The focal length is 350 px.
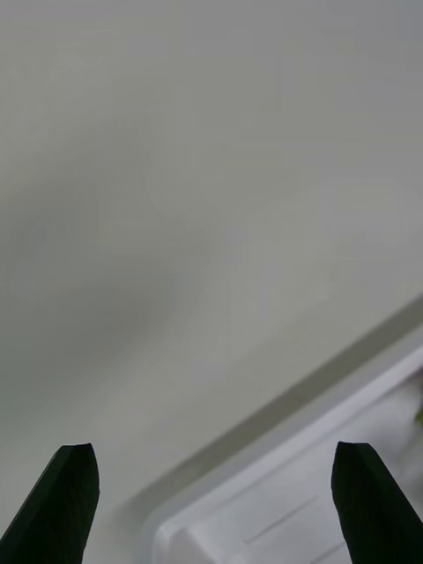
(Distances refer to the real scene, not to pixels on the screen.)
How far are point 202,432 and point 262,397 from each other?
0.193 feet

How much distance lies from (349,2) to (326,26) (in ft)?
0.077

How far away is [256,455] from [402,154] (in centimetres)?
25.4

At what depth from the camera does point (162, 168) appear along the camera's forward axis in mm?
274

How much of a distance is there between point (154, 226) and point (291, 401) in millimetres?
181

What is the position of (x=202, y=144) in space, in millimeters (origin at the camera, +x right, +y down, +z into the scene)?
(-4, -109, 271)

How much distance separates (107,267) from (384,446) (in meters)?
0.267

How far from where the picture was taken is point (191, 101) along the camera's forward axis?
26.9 centimetres

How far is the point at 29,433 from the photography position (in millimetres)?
298

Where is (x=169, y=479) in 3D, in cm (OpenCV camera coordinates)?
(-3.2, 16.9, 29.5)

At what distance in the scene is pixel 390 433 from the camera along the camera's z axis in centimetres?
27.4

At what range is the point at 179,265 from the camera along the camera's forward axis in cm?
28.0

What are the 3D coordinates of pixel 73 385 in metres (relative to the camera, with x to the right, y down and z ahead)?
(-0.113, 0.087, 0.293)

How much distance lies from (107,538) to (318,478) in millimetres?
192

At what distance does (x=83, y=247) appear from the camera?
0.927 ft

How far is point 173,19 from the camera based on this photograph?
0.265 metres

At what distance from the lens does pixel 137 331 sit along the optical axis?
0.286m

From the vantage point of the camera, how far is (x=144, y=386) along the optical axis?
11.40 inches
